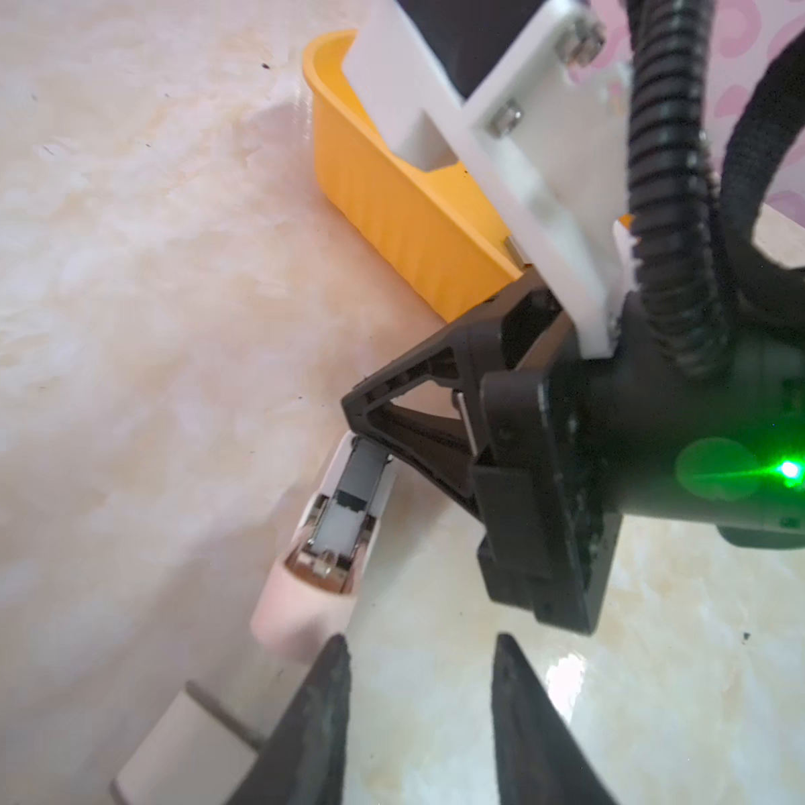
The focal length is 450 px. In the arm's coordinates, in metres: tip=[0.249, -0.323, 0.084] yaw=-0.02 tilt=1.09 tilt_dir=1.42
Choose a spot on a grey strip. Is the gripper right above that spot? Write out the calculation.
Grey strip: at (360, 478)
Spot straight below the gripper: (358, 692)
Offset right in the image ≈ -0.007 m
Offset up in the image ≈ 0.065 m
Image right, in the arm's axes = (cos(yaw), sin(yaw)) = (cos(-0.02), sin(-0.02)) = (1.000, -0.020)
Image up, in the arm's axes = (-sin(yaw), cos(yaw)) = (0.020, 1.000)
Move = offset right · image right + offset up · image up = -0.007 · (1.000, -0.020) + 0.065 · (0.020, 1.000) = (-0.006, 0.065) m
Target = tip + move = (0.249, -0.323) + (-0.006, 0.065) = (0.243, -0.258) m
Distance to move = √((-0.006)² + 0.065²) = 0.065 m
Lined up (within 0.02 m)? 0.065 ≥ 0.02, so no
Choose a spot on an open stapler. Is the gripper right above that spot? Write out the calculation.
Open stapler: at (333, 530)
Spot straight below the gripper: (358, 692)
Offset right in the image ≈ -0.016 m
Offset up in the image ≈ 0.045 m
Image right, in the arm's axes = (cos(yaw), sin(yaw)) = (cos(-0.02), sin(-0.02)) = (1.000, -0.020)
Image up, in the arm's axes = (-sin(yaw), cos(yaw)) = (0.020, 1.000)
Move = offset right · image right + offset up · image up = -0.016 · (1.000, -0.020) + 0.045 · (0.020, 1.000) = (-0.015, 0.045) m
Target = tip + move = (0.249, -0.323) + (-0.015, 0.045) = (0.234, -0.278) m
Distance to move = √((-0.015)² + 0.045²) = 0.047 m
Lined up (within 0.02 m)? 0.047 ≥ 0.02, so no
